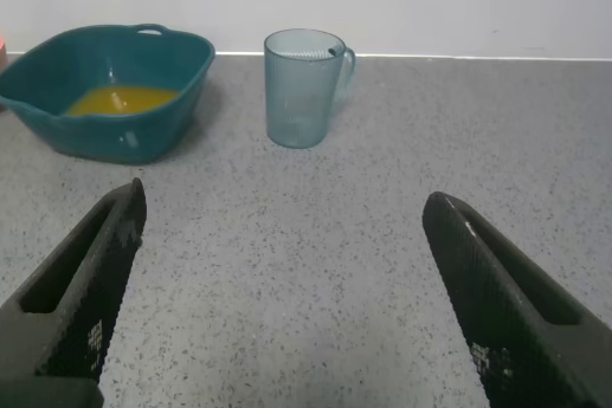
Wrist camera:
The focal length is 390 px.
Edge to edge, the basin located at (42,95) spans 21.1 cm.
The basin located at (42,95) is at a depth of 45.2 cm.
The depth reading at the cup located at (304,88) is 38.8 cm.
